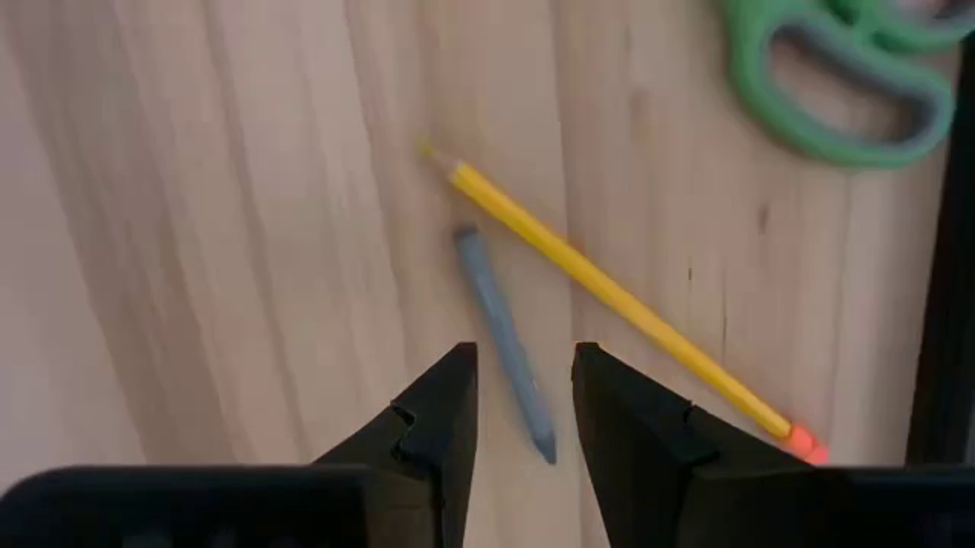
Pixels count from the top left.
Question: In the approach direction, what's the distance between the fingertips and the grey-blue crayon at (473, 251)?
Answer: Approx. 5.3 centimetres.

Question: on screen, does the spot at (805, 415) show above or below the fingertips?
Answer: Below.

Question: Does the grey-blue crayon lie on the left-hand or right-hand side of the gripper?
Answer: Left.

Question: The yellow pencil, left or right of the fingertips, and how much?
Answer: Left by 1.6 centimetres.

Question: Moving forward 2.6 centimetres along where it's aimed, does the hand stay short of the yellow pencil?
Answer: Yes.

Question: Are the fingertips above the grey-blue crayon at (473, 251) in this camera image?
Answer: No.

